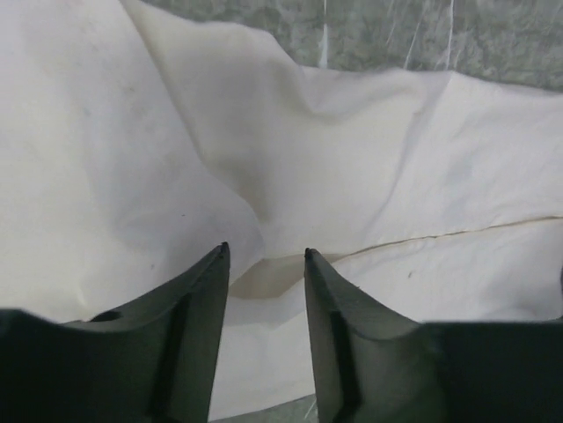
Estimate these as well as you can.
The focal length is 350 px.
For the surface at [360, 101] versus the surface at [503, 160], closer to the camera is the surface at [360, 101].
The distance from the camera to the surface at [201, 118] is 7 inches.
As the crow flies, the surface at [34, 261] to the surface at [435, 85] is 10 inches.
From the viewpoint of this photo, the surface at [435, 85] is 8 inches away.
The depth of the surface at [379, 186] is 9 inches.
